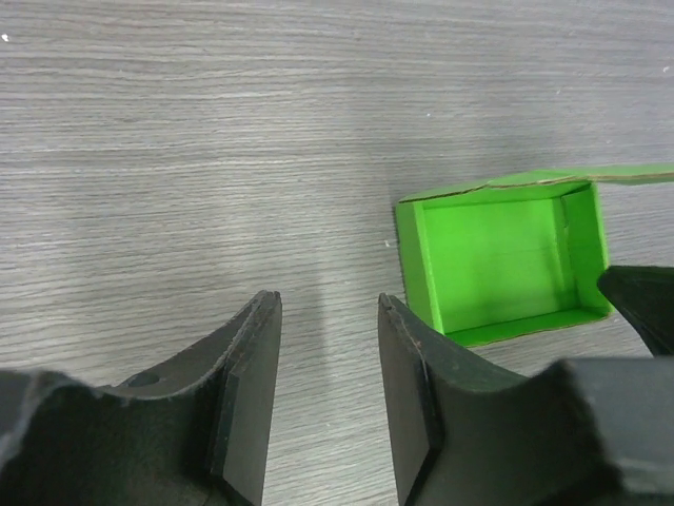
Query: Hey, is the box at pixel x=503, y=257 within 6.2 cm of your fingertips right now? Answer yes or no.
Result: No
